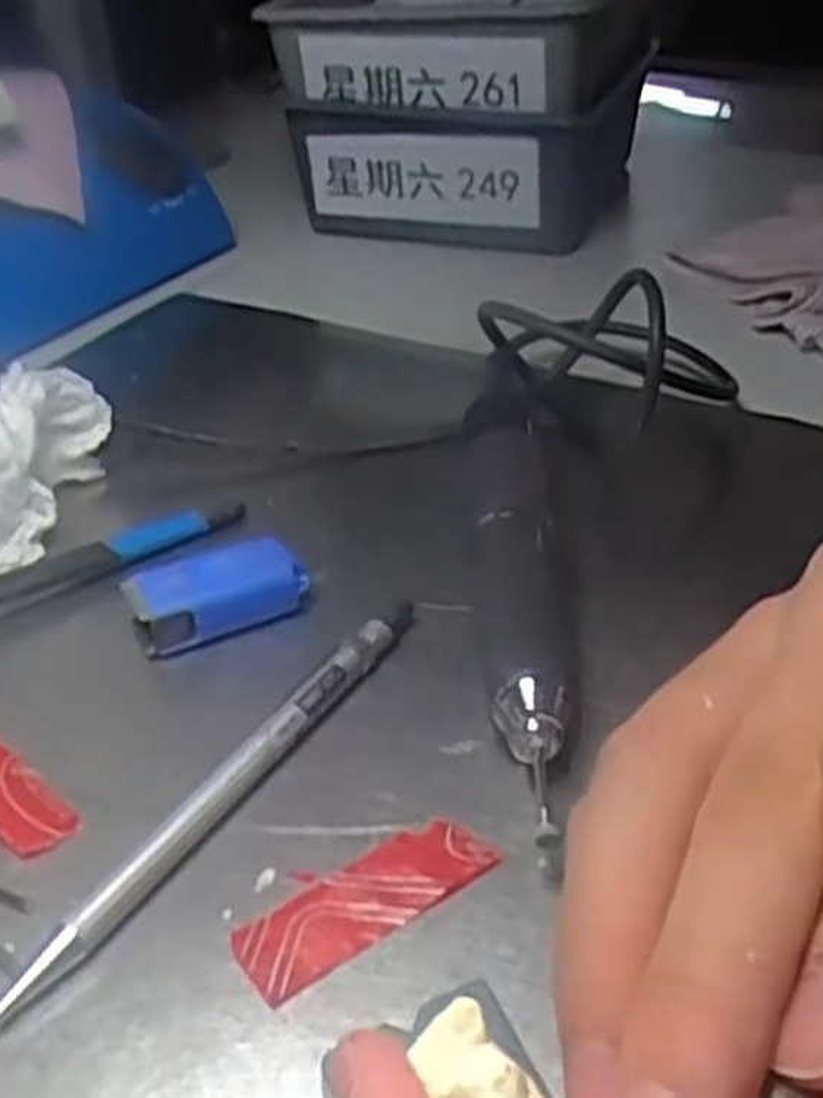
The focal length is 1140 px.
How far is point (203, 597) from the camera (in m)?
0.298
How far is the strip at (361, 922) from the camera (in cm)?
23.3
